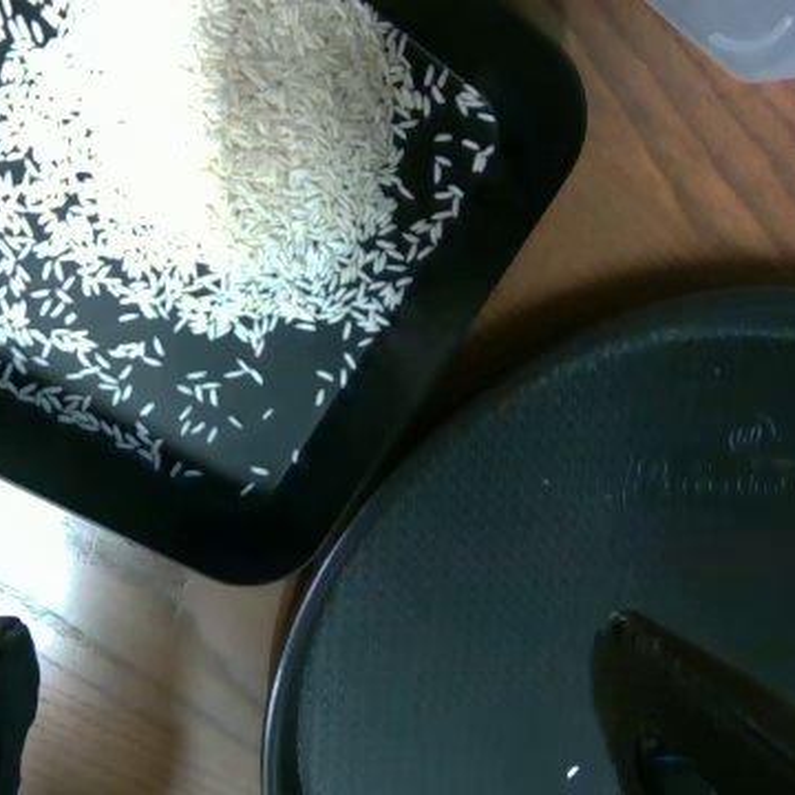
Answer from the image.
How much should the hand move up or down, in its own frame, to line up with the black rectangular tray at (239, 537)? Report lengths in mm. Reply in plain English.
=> The up/down move of the end effector in its own frame that lines it up with the black rectangular tray at (239, 537) is 81 millimetres down.
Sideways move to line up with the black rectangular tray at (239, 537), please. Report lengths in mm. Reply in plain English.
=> For the fingers to line up with the black rectangular tray at (239, 537), the hand should shift 26 millimetres to the left.
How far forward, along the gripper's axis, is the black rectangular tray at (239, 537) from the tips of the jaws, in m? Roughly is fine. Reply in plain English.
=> In the gripper's forward direction, the gap from the tips to the black rectangular tray at (239, 537) measures 0.13 metres.
